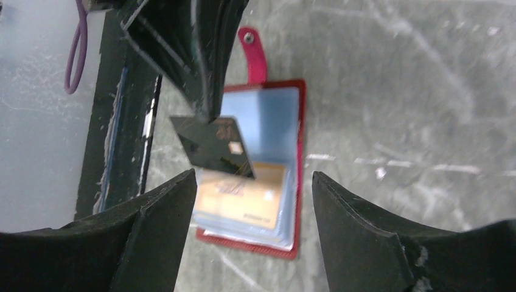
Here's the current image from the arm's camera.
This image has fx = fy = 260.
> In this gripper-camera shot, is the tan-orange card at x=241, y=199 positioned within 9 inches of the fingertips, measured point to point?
yep
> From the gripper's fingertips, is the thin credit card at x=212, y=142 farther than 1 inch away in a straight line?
yep
